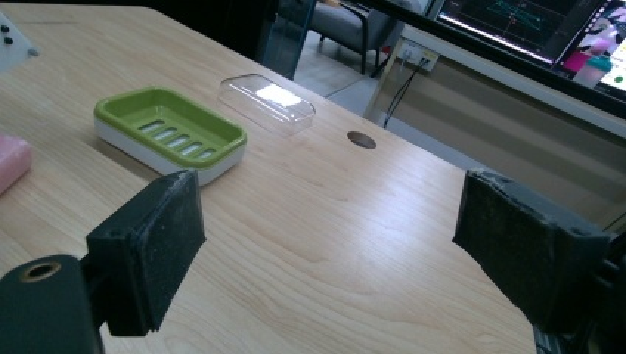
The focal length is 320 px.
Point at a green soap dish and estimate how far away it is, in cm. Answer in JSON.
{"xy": [152, 123], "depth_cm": 34.2}
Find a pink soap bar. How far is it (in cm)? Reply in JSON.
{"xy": [16, 154], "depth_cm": 23.8}
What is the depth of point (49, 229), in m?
0.226
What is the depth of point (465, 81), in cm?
131.7
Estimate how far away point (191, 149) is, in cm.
33.1
